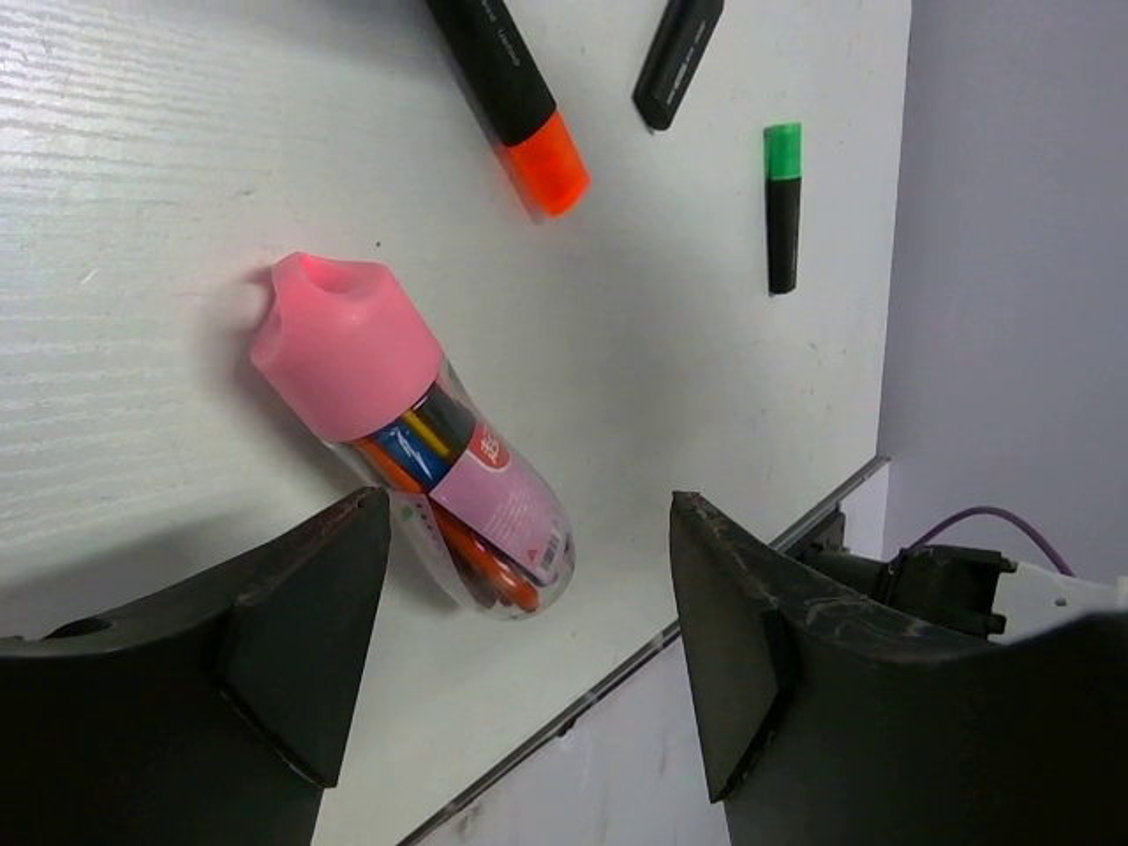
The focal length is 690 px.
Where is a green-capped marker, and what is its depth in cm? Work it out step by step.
Position in the image: (785, 136)
Opposite edges: (782, 124), (782, 293)
Apparent span = 293 − 124 = 169 px
Physical span ≈ 10.4 cm
Distance from the camera = focal length × physical span ÷ apparent span = 690 × 10.4 ÷ 169 = 42.5 cm
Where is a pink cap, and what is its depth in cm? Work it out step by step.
Position in the image: (346, 348)
Opposite edges: (275, 264), (402, 411)
Apparent span = √((402 − 275)² + (411 − 264)²) = 194 px
Physical span ≈ 4.7 cm
Distance from the camera = focal length × physical span ÷ apparent span = 690 × 4.7 ÷ 194 = 16.7 cm
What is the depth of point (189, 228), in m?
0.17
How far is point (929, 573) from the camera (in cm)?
48.7
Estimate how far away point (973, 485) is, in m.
0.74
